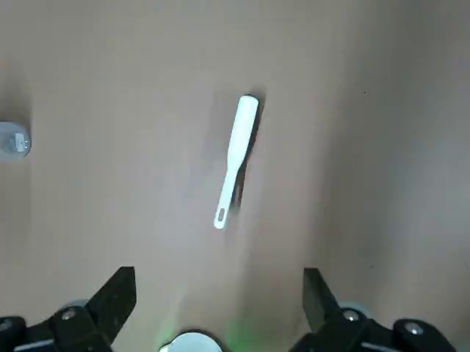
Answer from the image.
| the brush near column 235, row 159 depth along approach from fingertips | 440mm. |
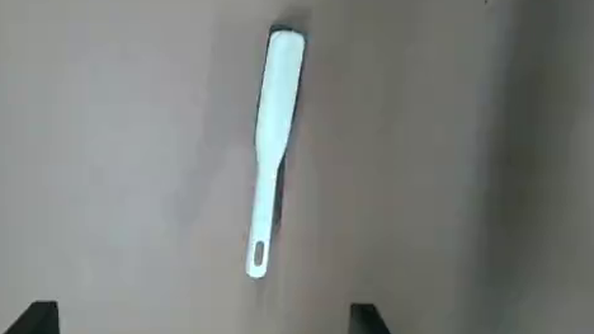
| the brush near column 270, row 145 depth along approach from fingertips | 401mm. |
